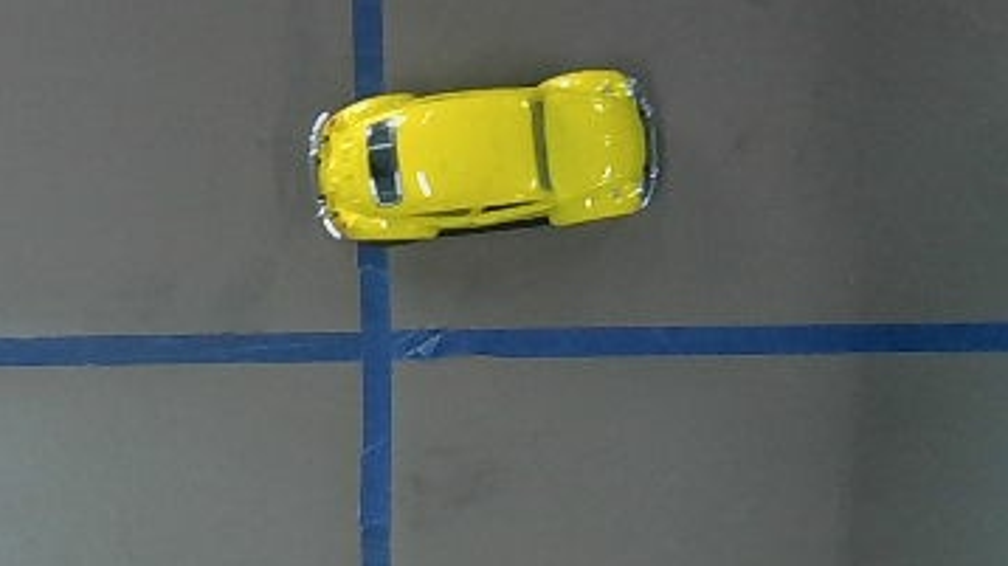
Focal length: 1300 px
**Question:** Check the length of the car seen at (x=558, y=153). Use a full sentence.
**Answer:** The true length of the car seen at (x=558, y=153), not its pixel size, is 11.1 cm.

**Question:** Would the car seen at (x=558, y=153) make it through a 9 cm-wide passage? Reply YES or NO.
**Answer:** YES

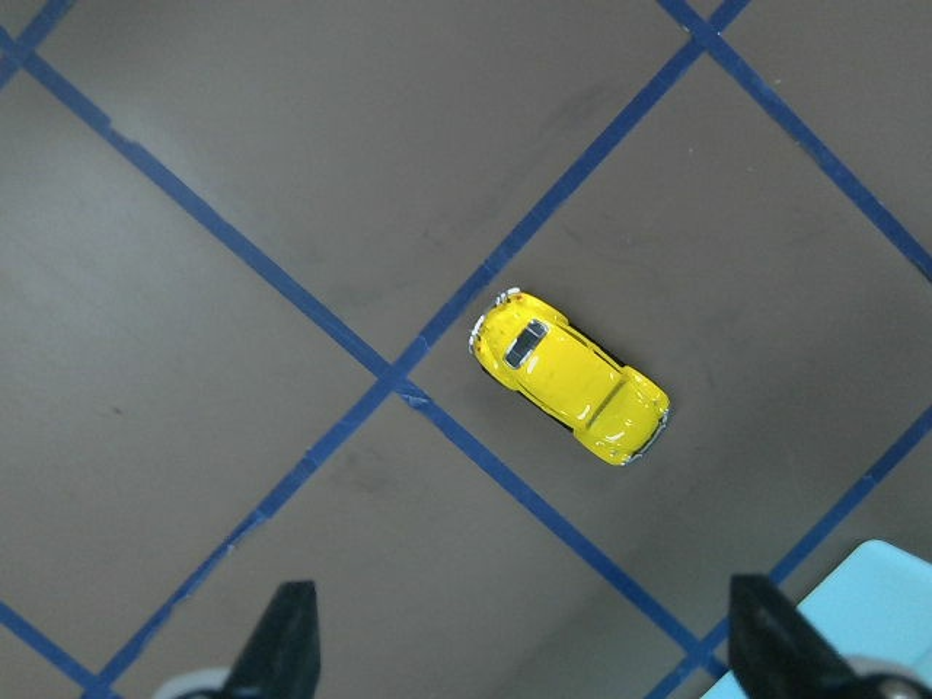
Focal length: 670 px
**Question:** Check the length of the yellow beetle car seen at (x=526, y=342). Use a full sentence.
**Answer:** The true length of the yellow beetle car seen at (x=526, y=342), not its pixel size, is 11.0 cm.

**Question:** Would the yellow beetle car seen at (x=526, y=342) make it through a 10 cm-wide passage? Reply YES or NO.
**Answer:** YES

